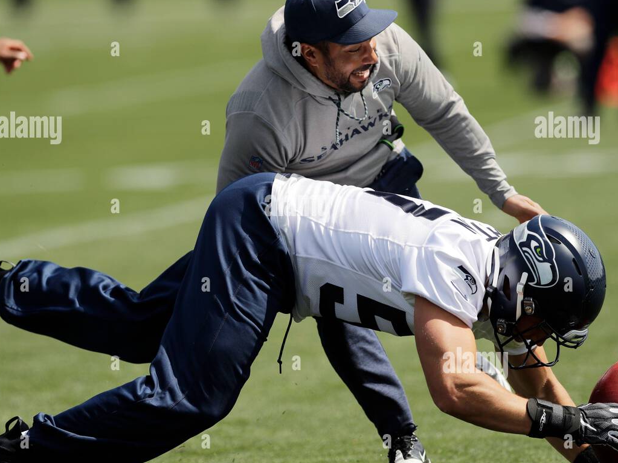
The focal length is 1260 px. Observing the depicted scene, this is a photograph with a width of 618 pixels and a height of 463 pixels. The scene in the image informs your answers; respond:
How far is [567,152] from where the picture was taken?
1372 cm

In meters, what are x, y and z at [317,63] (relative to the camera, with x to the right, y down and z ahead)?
(0.04, -0.73, 5.47)

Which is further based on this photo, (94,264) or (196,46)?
(196,46)

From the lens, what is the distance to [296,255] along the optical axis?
16.1 ft

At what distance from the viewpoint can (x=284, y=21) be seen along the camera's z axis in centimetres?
551

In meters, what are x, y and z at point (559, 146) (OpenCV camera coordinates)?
(2.81, -0.95, 14.12)

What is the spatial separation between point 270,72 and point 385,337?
2.67m

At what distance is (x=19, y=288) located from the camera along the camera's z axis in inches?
220

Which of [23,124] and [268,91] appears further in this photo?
[23,124]

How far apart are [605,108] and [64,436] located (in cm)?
1244

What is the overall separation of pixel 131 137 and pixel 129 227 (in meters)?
4.82

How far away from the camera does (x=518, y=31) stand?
57.9ft

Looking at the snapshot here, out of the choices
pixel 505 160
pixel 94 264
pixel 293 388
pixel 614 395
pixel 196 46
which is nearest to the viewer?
pixel 614 395

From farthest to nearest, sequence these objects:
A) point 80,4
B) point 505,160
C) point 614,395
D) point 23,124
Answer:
point 80,4
point 23,124
point 505,160
point 614,395

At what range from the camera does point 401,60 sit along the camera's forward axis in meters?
5.64

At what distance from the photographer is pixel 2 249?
401 inches

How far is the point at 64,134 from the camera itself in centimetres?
1592

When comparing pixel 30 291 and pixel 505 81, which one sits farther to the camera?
pixel 505 81

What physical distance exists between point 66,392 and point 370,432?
1731 millimetres

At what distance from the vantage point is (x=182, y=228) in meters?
10.8

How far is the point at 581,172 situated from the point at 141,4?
688 inches

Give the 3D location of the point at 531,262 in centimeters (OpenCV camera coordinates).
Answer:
(82, 12, 462)

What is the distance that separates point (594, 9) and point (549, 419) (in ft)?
35.7
